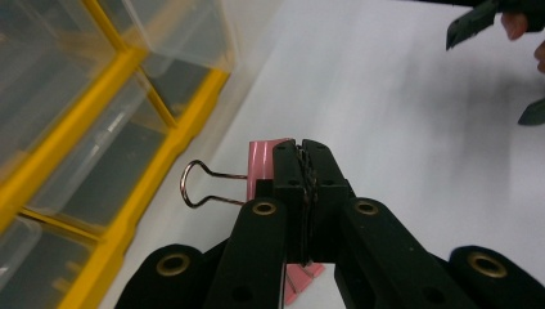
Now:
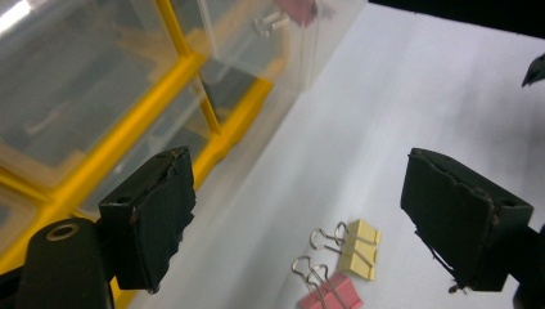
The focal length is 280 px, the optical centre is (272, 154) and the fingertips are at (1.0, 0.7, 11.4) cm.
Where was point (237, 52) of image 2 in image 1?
[178, 44]
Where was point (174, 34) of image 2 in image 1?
[108, 32]
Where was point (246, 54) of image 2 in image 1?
[190, 46]
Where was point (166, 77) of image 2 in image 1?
[105, 73]
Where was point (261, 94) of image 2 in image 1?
[216, 85]
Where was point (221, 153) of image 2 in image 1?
[180, 147]
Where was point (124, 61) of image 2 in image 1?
[63, 61]
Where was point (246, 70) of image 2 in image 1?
[194, 61]
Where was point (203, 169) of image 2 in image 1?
[163, 164]
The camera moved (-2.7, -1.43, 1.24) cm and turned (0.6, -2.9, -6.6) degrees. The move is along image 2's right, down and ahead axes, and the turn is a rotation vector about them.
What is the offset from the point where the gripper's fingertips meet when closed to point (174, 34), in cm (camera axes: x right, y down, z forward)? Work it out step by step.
In image 1: (108, 32)
Lens distortion: small
Without the rotation = (108, 32) rotated by (-0.6, 2.9, 6.6) degrees = (141, 22)
Parallax in x = 141 - 174 = -33 px
Pixels from centre = 141 - 272 = -131 px
Depth = (focal length * move right - pixels from centre * move ahead) / parallax = (280 * (-2.7) - (-131) * 1.24) / (-33) = (-756 - (-162.44)) / (-33) = -593.56 / (-33) = 18.0 cm
Right of the camera = (x - centre x) * depth / focal length = (174 - 272) * 18.0 / 280 = -6.3 cm
Down from the camera = (y - centre y) * depth / focal length = (34 - 154) * 18.0 / 280 = -7.7 cm
From the fingertips = (right, down, depth) - fingertips = (-6.3, -7.7, 18.0) - (1.0, 0.7, 11.4) = (-7.3, -8.4, 6.6) cm
Would the fingertips close on that exact spot? no
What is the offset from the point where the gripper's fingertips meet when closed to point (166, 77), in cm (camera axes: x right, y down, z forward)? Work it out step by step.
In image 1: (105, 73)
Lens distortion: small
Without the rotation = (105, 73) rotated by (-0.6, 2.9, 6.6) degrees = (134, 61)
Parallax in x = 134 - 166 = -32 px
Pixels from centre = 134 - 272 = -138 px
Depth = (focal length * move right - pixels from centre * move ahead) / parallax = (280 * (-2.7) - (-138) * 1.24) / (-32) = (-756 - (-171.12)) / (-32) = -584.88 / (-32) = 18.3 cm
Right of the camera = (x - centre x) * depth / focal length = (166 - 272) * 18.3 / 280 = -6.9 cm
Down from the camera = (y - centre y) * depth / focal length = (77 - 154) * 18.3 / 280 = -5.0 cm
From the fingertips = (right, down, depth) - fingertips = (-6.9, -5.0, 18.3) - (1.0, 0.7, 11.4) = (-7.9, -5.7, 6.9) cm
Would the fingertips close on that exact spot? no
